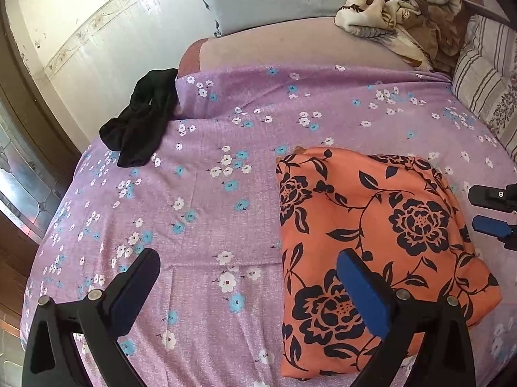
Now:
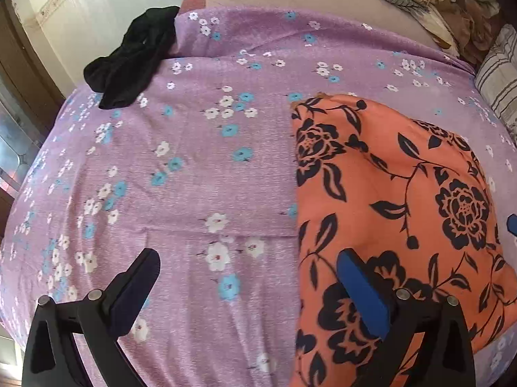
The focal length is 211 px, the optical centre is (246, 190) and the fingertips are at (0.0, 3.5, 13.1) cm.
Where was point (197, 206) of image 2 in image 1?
[210, 246]
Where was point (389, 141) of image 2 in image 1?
[351, 179]
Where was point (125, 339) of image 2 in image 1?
[156, 348]
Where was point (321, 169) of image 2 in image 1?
[294, 212]
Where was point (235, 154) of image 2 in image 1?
[236, 205]
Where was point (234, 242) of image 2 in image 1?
[239, 270]
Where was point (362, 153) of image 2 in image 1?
[327, 195]
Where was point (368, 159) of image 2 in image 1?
[331, 198]
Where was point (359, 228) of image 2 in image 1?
[318, 251]
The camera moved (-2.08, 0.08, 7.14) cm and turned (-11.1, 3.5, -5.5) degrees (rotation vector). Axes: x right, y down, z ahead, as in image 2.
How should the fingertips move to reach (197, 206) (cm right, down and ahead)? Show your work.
Match in image 1: (210, 246)
Lens distortion: small
Corrected for the turn = (210, 246) rotated by (11.1, -3.5, 5.5) degrees = (195, 200)
Parallax in y = 200 − 206 = -6 px, too small to triangulate
Depth ≈ 21.5 cm
Right of the camera = (x − centre x) × depth / focal length = (197 − 246) × 21.5 / 211 = -5.0 cm
Down from the camera = (y − centre y) × depth / focal length = (206 − 190) × 21.5 / 211 = 1.6 cm
Offset = (right, down, depth) − fingertips = (-5.0, 1.6, 21.5) − (0.0, 3.5, 13.1) = (-5.0, -1.9, 8.4) cm
Between the fingers? no
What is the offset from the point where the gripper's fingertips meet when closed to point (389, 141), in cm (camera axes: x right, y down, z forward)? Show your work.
Match in image 1: (351, 179)
Lens distortion: too large to triangulate
Depth ≈ 16.3 cm
Right of the camera ≈ 13.7 cm
Down from the camera ≈ -4.7 cm
Offset = (right, down, depth) − fingertips = (13.7, -4.7, 16.3) − (0.0, 3.5, 13.1) = (13.7, -8.2, 3.2) cm
Between the fingers? no
